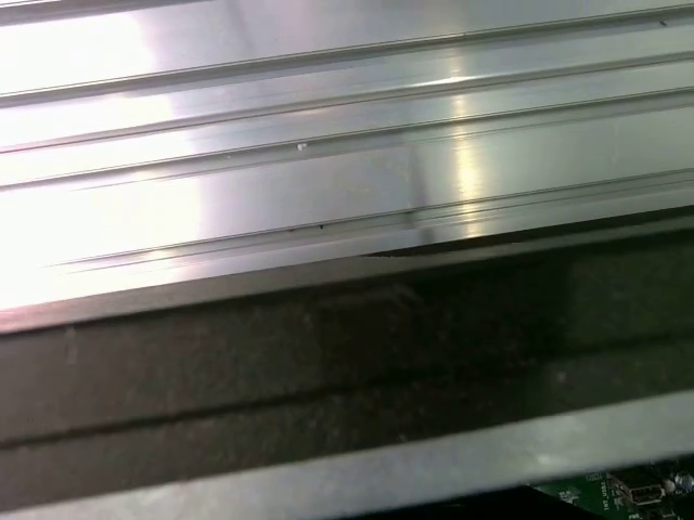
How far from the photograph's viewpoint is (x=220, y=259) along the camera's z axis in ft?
0.69

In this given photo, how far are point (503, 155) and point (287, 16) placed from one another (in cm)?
12.3

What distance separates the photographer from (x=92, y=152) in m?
0.20

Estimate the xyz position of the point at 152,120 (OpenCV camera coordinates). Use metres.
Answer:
(-0.091, -0.068, 0.199)

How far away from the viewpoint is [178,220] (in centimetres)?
20.5

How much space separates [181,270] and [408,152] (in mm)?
124

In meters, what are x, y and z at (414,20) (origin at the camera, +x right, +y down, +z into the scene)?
(0.032, -0.117, 0.203)

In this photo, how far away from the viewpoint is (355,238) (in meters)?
0.21

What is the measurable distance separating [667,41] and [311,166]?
18.6 centimetres

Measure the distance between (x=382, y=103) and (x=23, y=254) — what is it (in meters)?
0.19

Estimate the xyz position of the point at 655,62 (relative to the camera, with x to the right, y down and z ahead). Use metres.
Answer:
(0.153, -0.101, 0.210)

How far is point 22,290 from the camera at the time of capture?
0.20 meters

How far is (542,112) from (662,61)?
0.07 meters

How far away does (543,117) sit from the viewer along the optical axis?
21.0 cm

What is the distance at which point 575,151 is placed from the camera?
0.695 ft

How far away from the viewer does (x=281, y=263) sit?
21.3cm

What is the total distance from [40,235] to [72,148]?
0.04 metres

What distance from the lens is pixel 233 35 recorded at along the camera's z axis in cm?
19.9
